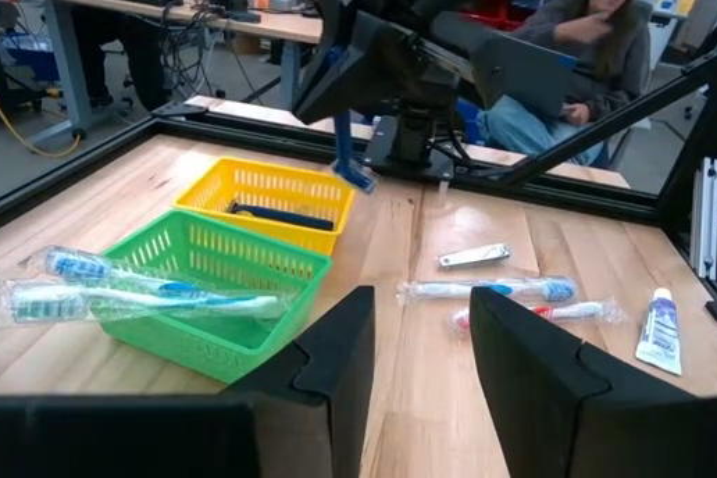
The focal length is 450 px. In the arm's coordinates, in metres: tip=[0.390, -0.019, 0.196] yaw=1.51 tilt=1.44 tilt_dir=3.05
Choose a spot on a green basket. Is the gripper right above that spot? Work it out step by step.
Green basket: at (188, 243)
Spot straight below the gripper: below the image
Error right in the image ≈ -0.160 m
Error up in the image ≈ 0.255 m
Image right, in the arm's axes = (cos(yaw), sin(yaw)) = (cos(1.51), sin(1.51)) = (0.061, 0.998)
Image up, in the arm's axes = (-sin(yaw), cos(yaw)) = (-0.998, 0.061)
Move = error right * image right + error up * image up = -0.160 * (0.061, 0.998) + 0.255 * (-0.998, 0.061) = (-0.264, -0.144) m
New position = tip + move = (0.390, -0.019) + (-0.264, -0.144) = (0.126, -0.163) m
Distance to move = sqrt((-0.264)^2 + (-0.144)^2) = 0.301 m
Lined up (within 0.02 m)? 0.301 >= 0.02, so no
